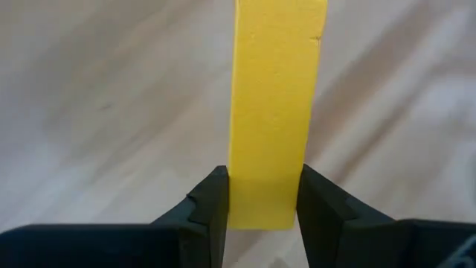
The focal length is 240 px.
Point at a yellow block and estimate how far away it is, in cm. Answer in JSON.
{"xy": [278, 24], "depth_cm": 7.6}
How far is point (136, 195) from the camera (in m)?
0.15
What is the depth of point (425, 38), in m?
0.23
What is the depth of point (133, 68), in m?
0.14
